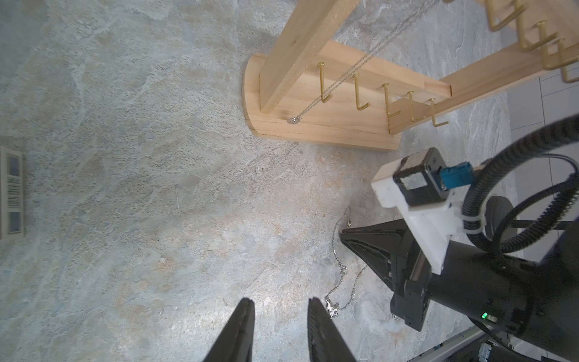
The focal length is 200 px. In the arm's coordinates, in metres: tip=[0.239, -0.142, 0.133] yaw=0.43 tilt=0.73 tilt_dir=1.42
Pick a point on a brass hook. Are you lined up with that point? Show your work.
Brass hook: pixel (320, 64)
Where the gripper would land if lowered vertically: (228, 257)
Offset right in the image ≈ 0.052 m
Offset up in the image ≈ 0.154 m
Image right, in the arm's axes = (cos(yaw), sin(yaw)) = (cos(0.43), sin(0.43)) = (0.909, 0.417)
Image up, in the arm's axes = (-sin(yaw), cos(yaw)) = (-0.417, 0.909)
Move = offset right × image right + offset up × image up = 0.052 × (0.909, 0.417) + 0.154 × (-0.417, 0.909) = (-0.017, 0.162) m
Goal = tip + move = (0.239, -0.142) + (-0.017, 0.162) = (0.222, 0.020) m
Distance to move = √((-0.017)² + 0.162²) = 0.163 m
Lined up (within 0.02 m)? 0.163 ≥ 0.02, so no
